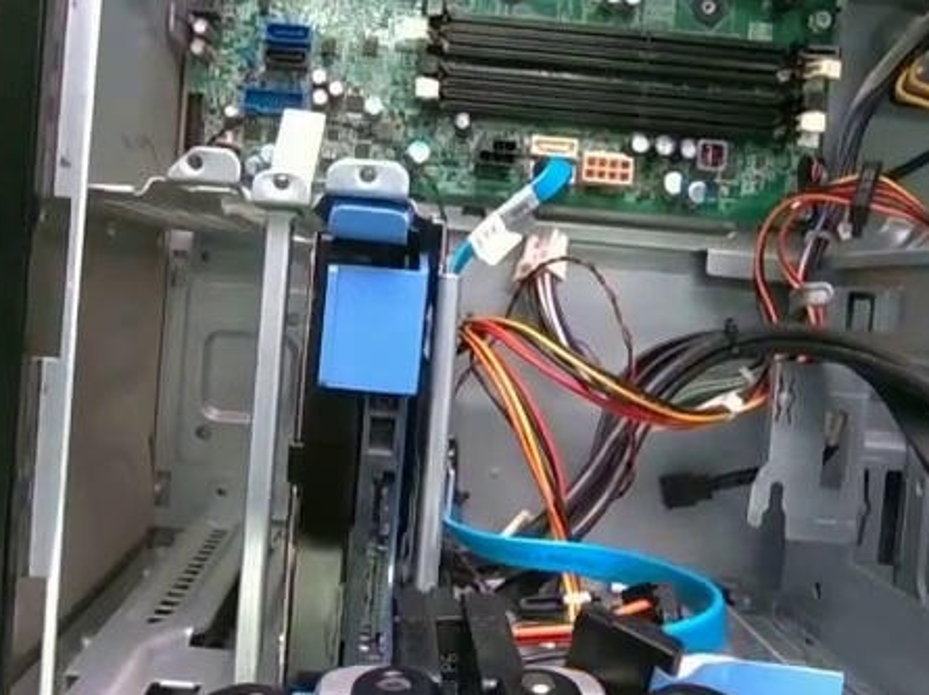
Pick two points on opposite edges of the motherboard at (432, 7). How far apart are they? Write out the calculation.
Real size ≈ 24.4 cm
Edge pixels: (189, 5), (836, 12)
Size in pixels = √((836 - 189)² + (12 - 5)²) = 647 px
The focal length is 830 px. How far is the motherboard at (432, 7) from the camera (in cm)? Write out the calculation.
Distance from the camera = focal length × real size / size in pixels = 830 × 24.4 / 647 = 31.3 cm
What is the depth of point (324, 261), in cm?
17.7
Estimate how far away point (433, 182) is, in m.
0.31
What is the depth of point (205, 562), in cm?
27.2
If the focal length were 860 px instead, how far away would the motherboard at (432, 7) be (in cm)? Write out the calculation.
Distance from the camera = focal length × real size / size in pixels = 860 × 24.4 / 647 = 32.4 cm
